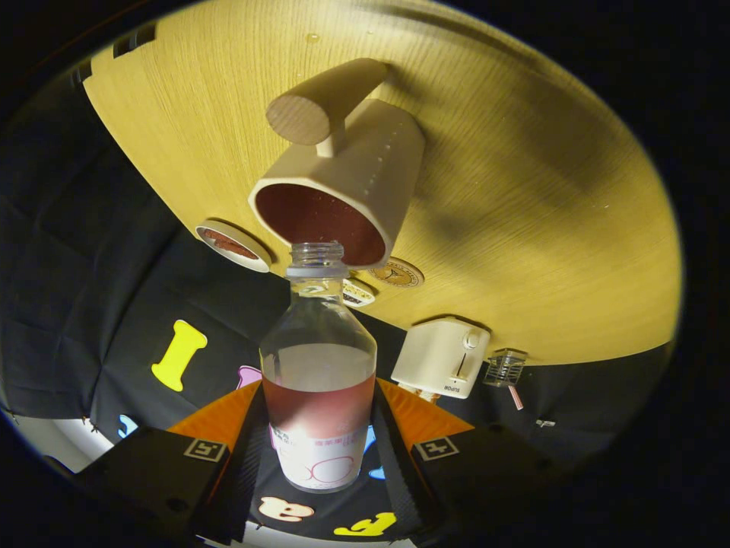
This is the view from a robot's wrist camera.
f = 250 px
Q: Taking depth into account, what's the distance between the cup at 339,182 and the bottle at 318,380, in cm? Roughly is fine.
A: about 10 centimetres
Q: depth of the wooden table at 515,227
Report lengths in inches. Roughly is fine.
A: about 8 inches
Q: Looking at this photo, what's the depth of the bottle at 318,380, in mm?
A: about 97 millimetres
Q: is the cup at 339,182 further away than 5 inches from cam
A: nope
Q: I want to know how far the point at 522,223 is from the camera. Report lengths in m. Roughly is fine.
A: about 0.20 metres
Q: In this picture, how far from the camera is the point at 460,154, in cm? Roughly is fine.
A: about 16 centimetres
